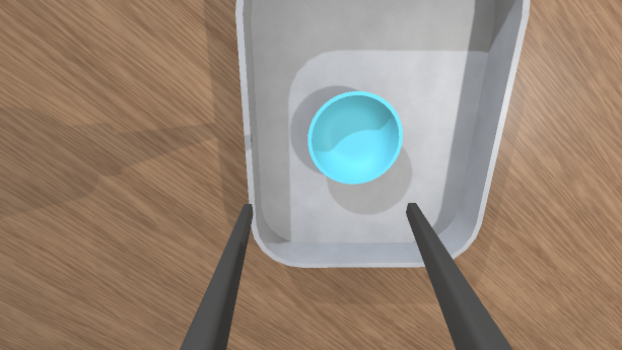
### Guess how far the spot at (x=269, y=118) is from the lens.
~10.2 in

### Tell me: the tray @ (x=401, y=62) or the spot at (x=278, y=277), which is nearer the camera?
the tray @ (x=401, y=62)

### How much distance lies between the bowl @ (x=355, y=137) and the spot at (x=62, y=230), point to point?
~11.4 in

